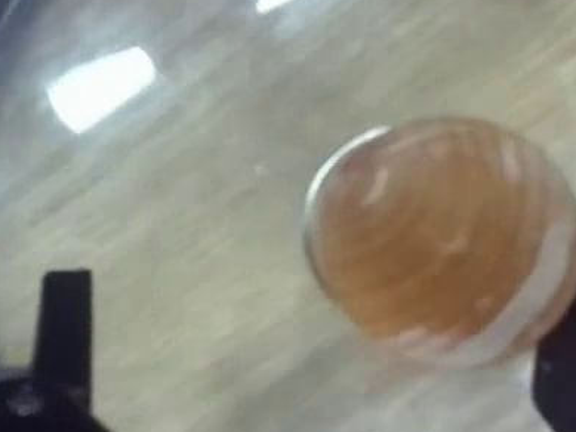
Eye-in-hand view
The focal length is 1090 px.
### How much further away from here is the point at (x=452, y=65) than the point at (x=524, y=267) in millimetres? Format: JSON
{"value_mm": 48}

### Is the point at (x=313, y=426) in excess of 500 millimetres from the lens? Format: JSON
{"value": false}

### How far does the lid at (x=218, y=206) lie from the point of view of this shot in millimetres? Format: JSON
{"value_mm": 207}

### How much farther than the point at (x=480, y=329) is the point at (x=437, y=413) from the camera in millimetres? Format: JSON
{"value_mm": 51}

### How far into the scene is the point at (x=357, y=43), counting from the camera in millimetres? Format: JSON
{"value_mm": 209}

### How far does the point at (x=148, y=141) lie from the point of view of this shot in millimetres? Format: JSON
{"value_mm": 206}

